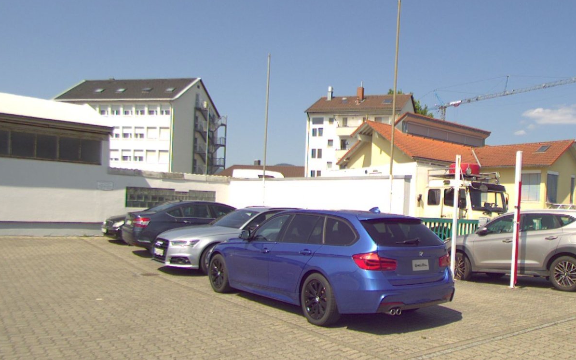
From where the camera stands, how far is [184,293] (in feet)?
26.0

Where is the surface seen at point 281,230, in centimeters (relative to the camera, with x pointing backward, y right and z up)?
(-687, -8, -70)

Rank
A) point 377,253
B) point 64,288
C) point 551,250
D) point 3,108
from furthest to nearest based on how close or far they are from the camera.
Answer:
point 3,108 > point 551,250 > point 64,288 > point 377,253

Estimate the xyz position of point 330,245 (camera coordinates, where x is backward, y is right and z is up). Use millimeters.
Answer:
(-5868, 538, -778)

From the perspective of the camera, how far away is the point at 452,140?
43.0 metres

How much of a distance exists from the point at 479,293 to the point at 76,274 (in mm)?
7557

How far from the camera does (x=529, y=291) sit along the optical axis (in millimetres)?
8233

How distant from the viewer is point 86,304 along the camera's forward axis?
22.6 feet

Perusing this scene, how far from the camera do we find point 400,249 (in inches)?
212

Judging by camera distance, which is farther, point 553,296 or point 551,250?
point 551,250

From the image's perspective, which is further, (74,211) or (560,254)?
(74,211)

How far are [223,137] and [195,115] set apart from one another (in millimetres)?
5852

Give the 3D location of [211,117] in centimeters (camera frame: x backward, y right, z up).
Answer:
(-7682, -1150, 906)

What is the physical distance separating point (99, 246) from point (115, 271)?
13.9 ft

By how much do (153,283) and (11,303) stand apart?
2.39 metres

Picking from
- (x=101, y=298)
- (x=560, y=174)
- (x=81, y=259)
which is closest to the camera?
(x=101, y=298)

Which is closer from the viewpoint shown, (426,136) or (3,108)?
(3,108)

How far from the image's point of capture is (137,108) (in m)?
71.6

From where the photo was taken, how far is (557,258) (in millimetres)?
8994

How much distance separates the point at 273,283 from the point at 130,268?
5240mm

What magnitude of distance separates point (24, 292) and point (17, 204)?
9.29 metres

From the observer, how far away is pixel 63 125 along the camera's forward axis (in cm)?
1655

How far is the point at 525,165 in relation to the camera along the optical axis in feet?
119
